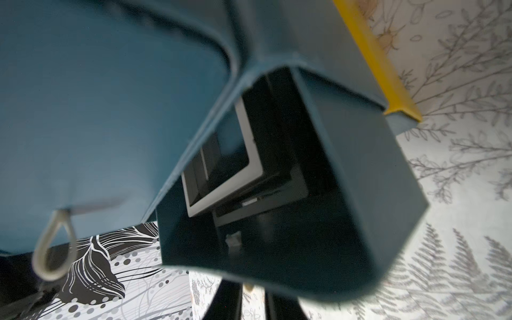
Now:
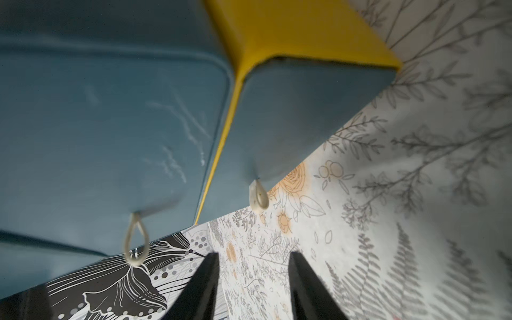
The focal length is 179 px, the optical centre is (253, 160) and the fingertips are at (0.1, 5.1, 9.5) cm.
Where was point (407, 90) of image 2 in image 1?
[418, 132]
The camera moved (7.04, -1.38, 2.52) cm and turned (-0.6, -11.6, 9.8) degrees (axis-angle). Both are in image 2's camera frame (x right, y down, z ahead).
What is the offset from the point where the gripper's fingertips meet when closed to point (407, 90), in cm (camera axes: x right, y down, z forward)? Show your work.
Match in image 1: (418, 132)
Lens distortion: small
With the camera's turn undone = (418, 132) rotated by (0.6, 11.6, -9.8) degrees = (492, 84)
Shift in x = 492 - 407 = 85 px
Pixels from centre = 492 - 253 = 239 px
Depth = (focal length × move right - pixels from centre × move ahead) / shift = (179 × 7.04 - 239 × 2.52) / 85 = (1260.16 - 602.28) / 85 = 657.88 / 85 = 7.7 cm
Right of the camera ≈ 6.7 cm
Down from the camera ≈ -2.8 cm
Offset = (right, down, depth) - fingertips = (6.7, -2.8, 7.7) - (0.1, 5.1, 9.5) = (6.6, -7.9, -1.8) cm
Between the fingers? no
